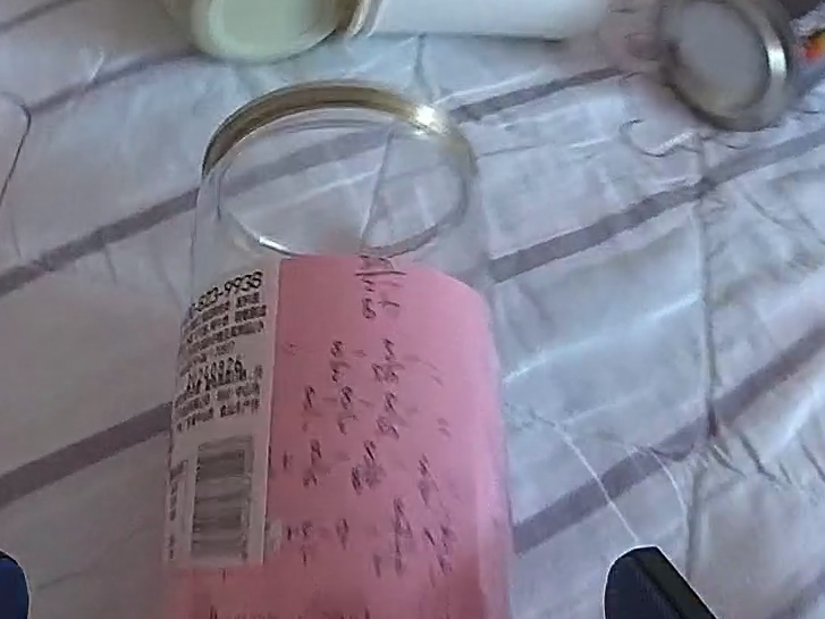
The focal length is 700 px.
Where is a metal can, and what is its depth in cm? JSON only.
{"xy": [752, 28], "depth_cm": 18.4}
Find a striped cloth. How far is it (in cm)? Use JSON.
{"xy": [765, 367], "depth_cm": 17.9}
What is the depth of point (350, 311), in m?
0.12
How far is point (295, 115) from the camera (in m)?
0.14
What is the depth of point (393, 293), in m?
0.12
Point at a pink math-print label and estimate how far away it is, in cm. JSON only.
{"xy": [336, 612], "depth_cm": 9.7}
